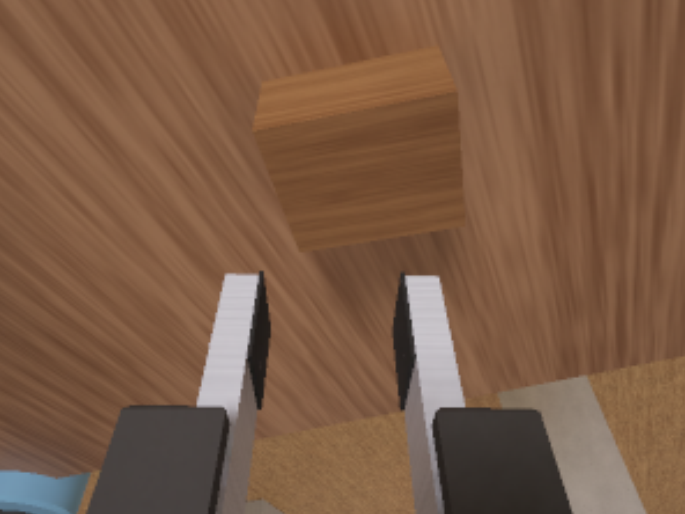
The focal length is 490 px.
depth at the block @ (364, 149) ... 0.14 metres
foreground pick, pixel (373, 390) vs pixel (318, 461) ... Pixel (373, 390)
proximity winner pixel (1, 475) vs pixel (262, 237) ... Pixel (262, 237)
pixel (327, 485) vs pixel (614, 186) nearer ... Pixel (614, 186)
